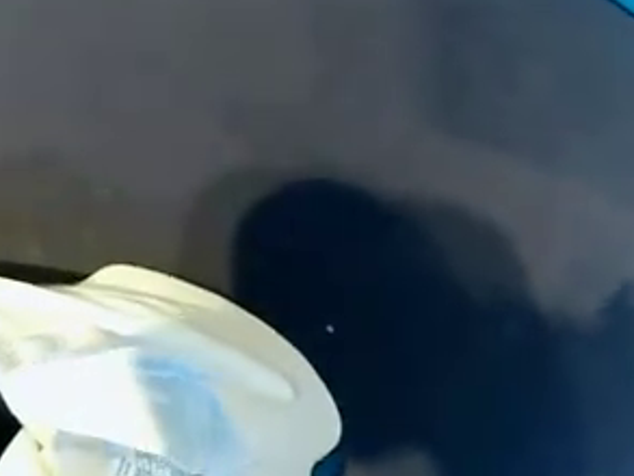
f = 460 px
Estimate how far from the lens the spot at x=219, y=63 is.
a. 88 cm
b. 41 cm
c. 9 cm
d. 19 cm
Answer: d
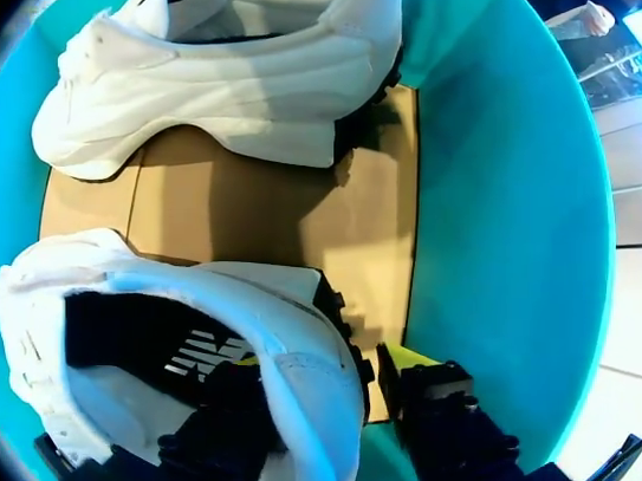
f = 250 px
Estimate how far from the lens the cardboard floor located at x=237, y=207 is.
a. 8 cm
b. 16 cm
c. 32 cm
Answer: b
